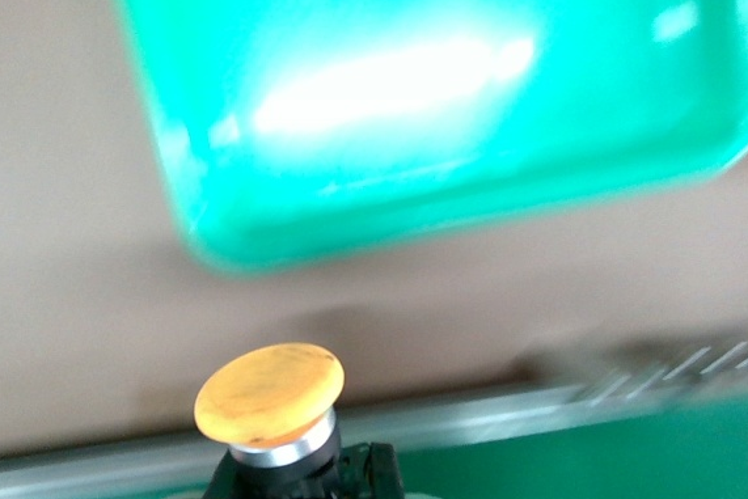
A grasp on the yellow button at pixel [270, 393] requires a jaw opening of about 3.9 centimetres.
In the real scene, the yellow button at pixel [270, 393] and the green tray at pixel [334, 111] are separated by 15.0 centimetres, point to point.
Relative to the camera, the yellow button at pixel [270, 393] sits at a depth of 13.1 centimetres.
